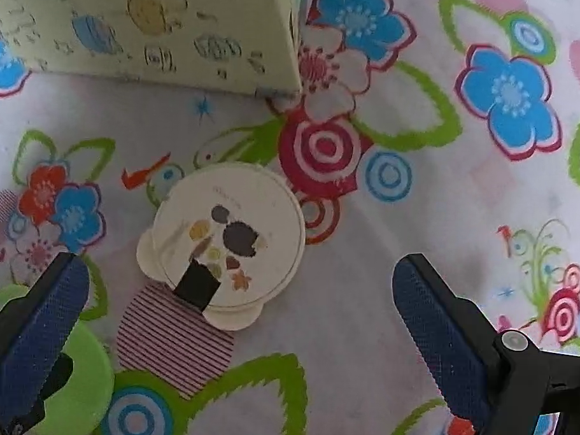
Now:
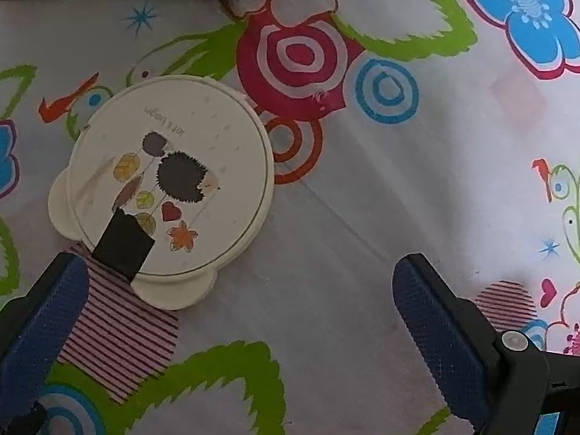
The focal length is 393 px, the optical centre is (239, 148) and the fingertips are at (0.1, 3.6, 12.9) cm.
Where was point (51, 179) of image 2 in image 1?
[137, 235]
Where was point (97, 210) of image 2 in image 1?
[177, 260]
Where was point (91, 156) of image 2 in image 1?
[171, 220]
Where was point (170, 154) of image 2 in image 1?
[232, 222]
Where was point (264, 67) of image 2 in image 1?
[299, 157]
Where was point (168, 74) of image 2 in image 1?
[227, 160]
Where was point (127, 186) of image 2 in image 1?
[200, 243]
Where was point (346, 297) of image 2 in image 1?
[353, 323]
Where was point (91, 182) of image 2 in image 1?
[172, 239]
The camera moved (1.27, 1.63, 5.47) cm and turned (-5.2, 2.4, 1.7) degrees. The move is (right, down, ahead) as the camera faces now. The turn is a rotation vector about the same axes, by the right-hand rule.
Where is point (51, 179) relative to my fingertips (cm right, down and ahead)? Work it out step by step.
In image 1: (137, 235)
Lens distortion: too large to triangulate
Estimated depth: about 14.2 cm
Right of the camera: about -7.4 cm
Down from the camera: about 1.2 cm
Offset = (right, down, depth) - fingertips = (-7.4, 1.2, 14.2) - (0.1, 3.6, 12.9) = (-7.5, -2.4, 1.3) cm
Would the fingertips close on that exact spot? no
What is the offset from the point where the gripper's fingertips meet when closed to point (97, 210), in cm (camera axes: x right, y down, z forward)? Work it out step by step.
In image 1: (177, 260)
Lens distortion: small
With the camera's turn undone = (177, 260) rotated by (5.2, -2.4, -1.7) degrees = (164, 225)
Parallax in x = 164 - 97 = 67 px
Pixels from centre = 164 - 239 = -75 px
Depth = (focal length * move right - pixels from centre * move ahead) / parallax = (393 * 1.27 - (-75) * 5.47) / 67 = (499.11 - (-410.25)) / 67 = 909.36 / 67 = 13.6 cm
Right of the camera: about -5.2 cm
Down from the camera: about 2.3 cm
Offset = (right, down, depth) - fingertips = (-5.2, 2.3, 13.6) - (0.1, 3.6, 12.9) = (-5.3, -1.3, 0.7) cm
Would the fingertips close on that exact spot? no
